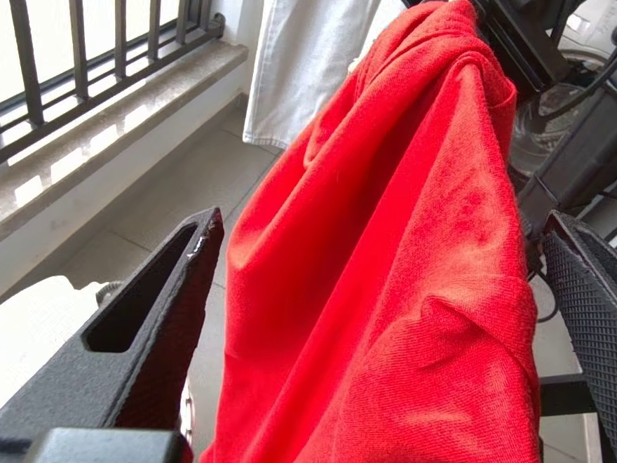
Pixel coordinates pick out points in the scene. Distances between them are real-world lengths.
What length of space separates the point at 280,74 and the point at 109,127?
0.453 meters

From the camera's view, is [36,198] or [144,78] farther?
[144,78]

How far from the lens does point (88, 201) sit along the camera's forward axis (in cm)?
111.8

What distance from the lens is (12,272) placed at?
982 millimetres

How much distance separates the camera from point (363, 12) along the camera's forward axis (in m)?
0.846

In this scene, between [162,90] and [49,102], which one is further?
[162,90]

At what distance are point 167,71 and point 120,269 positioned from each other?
558 mm

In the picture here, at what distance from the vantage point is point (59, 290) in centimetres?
71.2

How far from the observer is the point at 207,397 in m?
1.030

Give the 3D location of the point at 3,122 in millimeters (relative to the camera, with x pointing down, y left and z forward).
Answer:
(-213, 595, 946)

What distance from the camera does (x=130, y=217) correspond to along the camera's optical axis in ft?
4.246

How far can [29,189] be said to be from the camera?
3.066ft

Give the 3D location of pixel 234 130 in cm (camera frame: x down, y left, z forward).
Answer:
(-36.2, 25.9, 167.2)

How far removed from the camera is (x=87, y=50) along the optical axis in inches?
42.99

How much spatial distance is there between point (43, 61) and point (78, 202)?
11.81 inches

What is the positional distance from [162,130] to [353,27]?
64.9 centimetres

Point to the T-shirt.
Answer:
[385,278]

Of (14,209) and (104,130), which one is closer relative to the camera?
(14,209)
